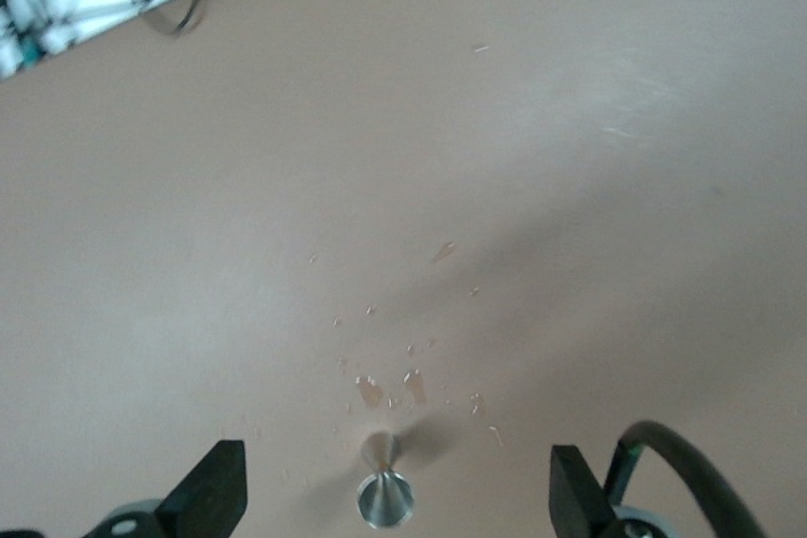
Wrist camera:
Move the jaws to point at the metal jigger: how far each way?
Move the gripper 2.8 cm left and 16.2 cm down.
How far ahead along the tool axis is the metal jigger from the TCP?
27.5 cm or so.
